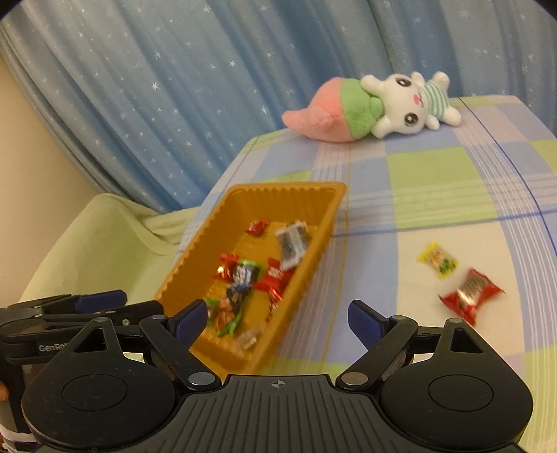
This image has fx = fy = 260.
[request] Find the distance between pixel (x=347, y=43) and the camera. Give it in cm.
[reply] Roughly 46.6 centimeters.
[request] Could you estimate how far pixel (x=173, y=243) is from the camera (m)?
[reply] The camera is 1.214 meters from pixel (x=173, y=243).
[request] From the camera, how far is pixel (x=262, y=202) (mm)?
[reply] Looks like 421 millimeters.
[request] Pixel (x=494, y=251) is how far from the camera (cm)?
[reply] I'd estimate 22.6 centimeters.
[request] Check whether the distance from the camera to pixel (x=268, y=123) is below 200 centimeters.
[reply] Yes
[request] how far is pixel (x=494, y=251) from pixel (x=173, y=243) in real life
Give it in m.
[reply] They're about 1.250 meters apart.
